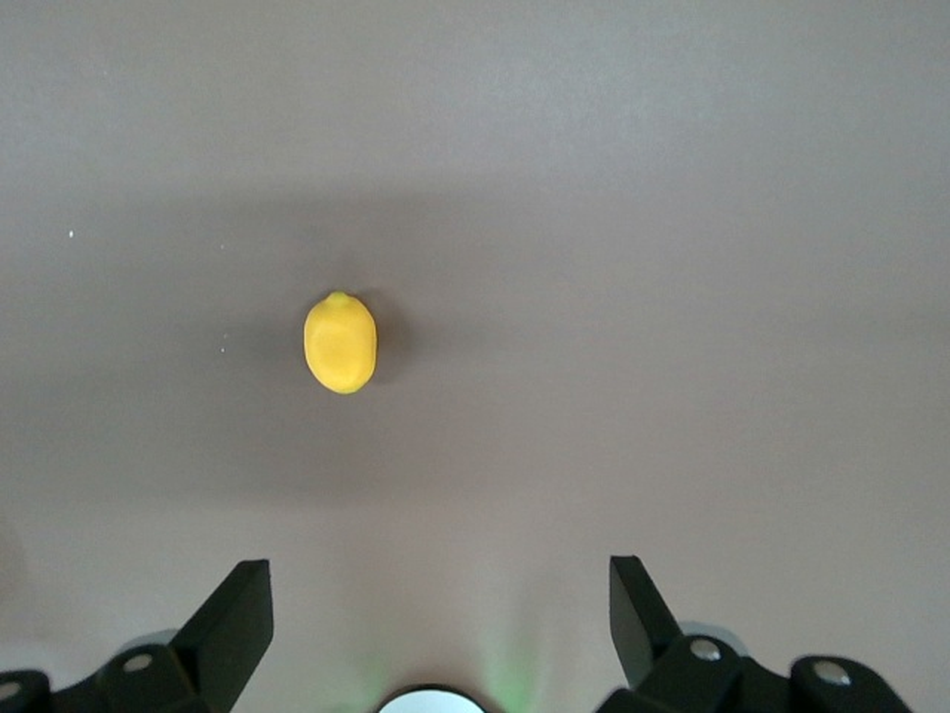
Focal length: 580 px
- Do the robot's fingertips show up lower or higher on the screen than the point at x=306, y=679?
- In the camera image, the robot's fingertips appear higher than the point at x=306, y=679.
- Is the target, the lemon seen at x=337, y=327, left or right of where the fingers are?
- Hmm, left.
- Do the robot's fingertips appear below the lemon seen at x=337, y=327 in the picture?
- Yes.
